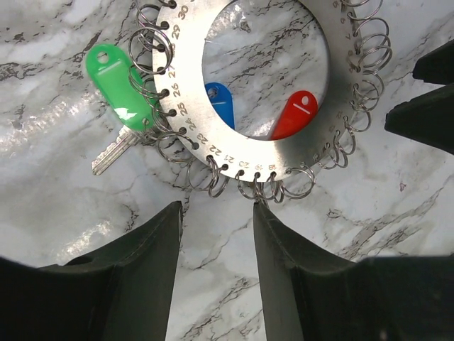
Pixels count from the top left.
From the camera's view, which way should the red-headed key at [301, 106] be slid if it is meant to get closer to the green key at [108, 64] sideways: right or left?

Left.

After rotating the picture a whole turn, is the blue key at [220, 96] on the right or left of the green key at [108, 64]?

Right.

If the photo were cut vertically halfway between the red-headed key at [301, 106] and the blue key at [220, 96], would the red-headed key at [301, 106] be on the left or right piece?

Right.

